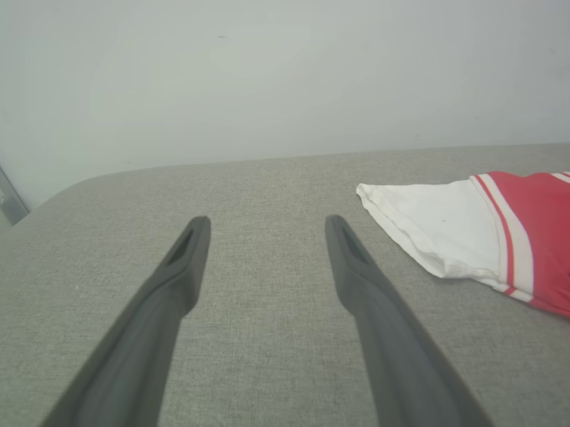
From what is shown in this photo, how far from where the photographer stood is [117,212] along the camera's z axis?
1.126 feet

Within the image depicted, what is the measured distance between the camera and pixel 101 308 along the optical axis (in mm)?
224

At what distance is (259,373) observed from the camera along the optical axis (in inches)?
6.92

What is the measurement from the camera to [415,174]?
0.345 meters

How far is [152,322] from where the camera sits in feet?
0.218

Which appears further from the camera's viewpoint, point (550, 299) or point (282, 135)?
point (282, 135)

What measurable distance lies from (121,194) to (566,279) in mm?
455

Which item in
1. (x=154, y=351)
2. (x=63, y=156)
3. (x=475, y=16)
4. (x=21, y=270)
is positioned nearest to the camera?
(x=154, y=351)

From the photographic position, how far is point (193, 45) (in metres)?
0.514

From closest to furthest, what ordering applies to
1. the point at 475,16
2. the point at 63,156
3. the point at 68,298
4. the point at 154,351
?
the point at 154,351, the point at 68,298, the point at 475,16, the point at 63,156

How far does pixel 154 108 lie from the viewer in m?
0.584

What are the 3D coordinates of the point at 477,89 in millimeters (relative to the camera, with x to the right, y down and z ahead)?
(369, -239, 544)

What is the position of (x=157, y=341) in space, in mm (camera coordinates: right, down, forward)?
(-29, 29, 66)

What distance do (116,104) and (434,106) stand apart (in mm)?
646

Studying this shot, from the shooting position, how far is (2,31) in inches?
19.66

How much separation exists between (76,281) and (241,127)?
1.434 ft

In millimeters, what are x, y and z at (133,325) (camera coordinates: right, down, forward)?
(-34, 25, 64)

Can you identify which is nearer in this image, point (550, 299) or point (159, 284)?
point (159, 284)

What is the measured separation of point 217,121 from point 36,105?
396mm

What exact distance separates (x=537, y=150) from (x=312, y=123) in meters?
0.367

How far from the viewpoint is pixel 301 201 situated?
1.031 feet

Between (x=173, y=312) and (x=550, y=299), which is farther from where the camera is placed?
(x=550, y=299)

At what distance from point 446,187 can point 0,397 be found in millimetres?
411
